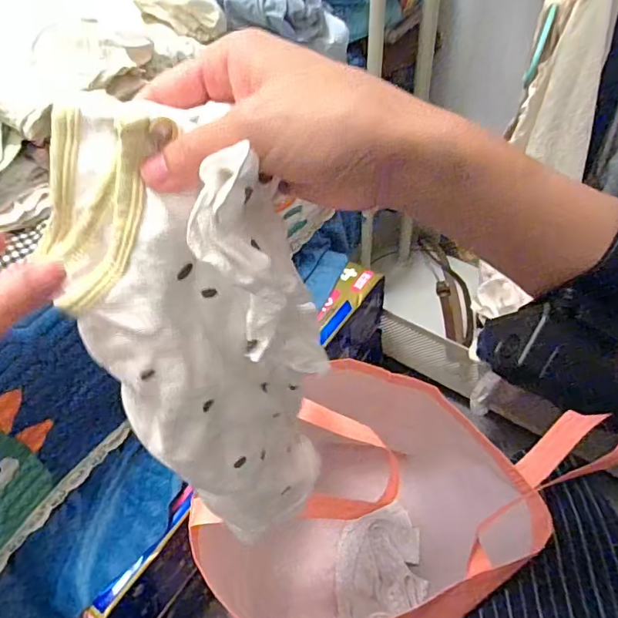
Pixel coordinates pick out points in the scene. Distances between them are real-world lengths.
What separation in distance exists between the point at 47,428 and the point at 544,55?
560mm

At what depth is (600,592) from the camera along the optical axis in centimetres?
47.1

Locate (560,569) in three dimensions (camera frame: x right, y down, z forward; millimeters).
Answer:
(248, 257, 495)

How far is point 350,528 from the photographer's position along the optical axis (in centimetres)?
74.9

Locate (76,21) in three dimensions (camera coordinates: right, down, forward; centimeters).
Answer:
(-19.9, -24.6, 43.0)

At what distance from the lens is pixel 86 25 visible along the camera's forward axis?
0.436 metres

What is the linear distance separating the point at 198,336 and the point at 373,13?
0.513 meters

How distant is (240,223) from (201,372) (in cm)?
10.0

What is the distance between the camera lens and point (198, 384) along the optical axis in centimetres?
27.1

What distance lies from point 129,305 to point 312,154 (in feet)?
0.367

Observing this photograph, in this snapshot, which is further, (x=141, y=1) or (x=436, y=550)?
(x=436, y=550)

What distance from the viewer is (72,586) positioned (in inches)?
19.88

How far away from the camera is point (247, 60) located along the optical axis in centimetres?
19.1

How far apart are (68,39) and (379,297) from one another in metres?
0.521

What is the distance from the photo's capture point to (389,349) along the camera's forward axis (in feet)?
2.910

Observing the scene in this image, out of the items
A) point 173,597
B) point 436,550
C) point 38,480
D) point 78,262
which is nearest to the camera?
point 78,262

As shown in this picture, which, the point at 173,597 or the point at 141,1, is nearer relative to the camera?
the point at 141,1

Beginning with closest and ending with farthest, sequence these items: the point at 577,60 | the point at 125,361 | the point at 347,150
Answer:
the point at 347,150 < the point at 125,361 < the point at 577,60

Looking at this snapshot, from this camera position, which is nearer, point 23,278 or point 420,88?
point 23,278

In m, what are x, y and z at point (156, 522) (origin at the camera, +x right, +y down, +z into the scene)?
(-0.164, 0.228, 0.539)

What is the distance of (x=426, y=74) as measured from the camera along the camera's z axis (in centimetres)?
75.6

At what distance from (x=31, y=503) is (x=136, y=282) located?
1.401 ft

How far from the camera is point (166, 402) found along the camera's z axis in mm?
268
